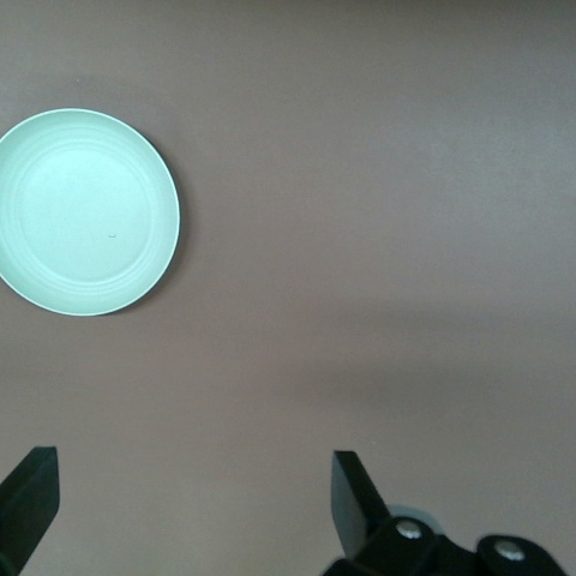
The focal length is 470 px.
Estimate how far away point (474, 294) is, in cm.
55.1
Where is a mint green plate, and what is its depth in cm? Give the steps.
Pixel: (78, 203)
Edge pixels: (77, 109), (77, 315)
Apparent span = 315 − 109 = 206 px
True span ≈ 22.8 cm
Distance from the camera = focal length × true span / apparent span = 470 × 22.8 / 206 = 52.0 cm
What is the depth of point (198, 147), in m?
0.523
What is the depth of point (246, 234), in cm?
54.0
